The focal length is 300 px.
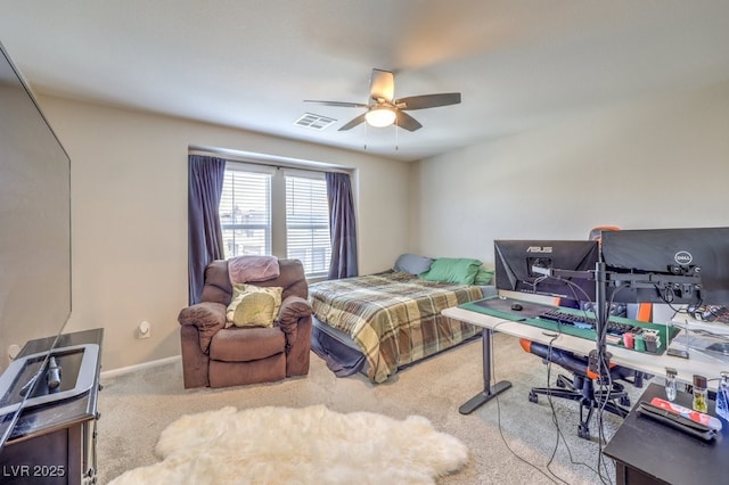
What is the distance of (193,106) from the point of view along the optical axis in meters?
2.76

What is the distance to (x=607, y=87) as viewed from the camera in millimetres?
2480

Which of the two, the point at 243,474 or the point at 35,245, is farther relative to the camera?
the point at 243,474

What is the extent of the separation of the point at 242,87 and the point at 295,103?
1.55ft

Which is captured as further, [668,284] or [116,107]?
[116,107]

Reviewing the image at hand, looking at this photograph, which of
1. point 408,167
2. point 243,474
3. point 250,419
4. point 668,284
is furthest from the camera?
point 408,167

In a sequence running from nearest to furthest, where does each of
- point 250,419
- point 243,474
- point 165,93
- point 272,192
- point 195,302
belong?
point 243,474, point 250,419, point 165,93, point 195,302, point 272,192

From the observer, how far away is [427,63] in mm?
2105

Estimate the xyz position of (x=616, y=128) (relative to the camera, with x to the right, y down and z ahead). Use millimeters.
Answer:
(2451, -1112, 2920)

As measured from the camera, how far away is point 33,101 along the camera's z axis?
1.28 meters

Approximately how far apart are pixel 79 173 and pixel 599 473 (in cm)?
421

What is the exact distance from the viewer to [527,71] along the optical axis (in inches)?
87.7

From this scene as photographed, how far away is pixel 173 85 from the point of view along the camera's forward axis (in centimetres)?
239

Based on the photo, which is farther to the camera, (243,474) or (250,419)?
(250,419)

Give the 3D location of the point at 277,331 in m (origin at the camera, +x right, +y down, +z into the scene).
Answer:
(-0.75, 0.77, 2.58)

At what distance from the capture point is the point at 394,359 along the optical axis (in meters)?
2.63

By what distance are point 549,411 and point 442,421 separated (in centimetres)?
78

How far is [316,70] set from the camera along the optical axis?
86.0 inches

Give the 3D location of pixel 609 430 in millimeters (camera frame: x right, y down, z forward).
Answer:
(1541, 1183, 1887)

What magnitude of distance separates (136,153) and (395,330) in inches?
116

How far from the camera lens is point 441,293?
3268mm

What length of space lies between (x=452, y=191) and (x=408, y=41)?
285 cm

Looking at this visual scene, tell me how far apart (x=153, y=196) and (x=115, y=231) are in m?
0.45
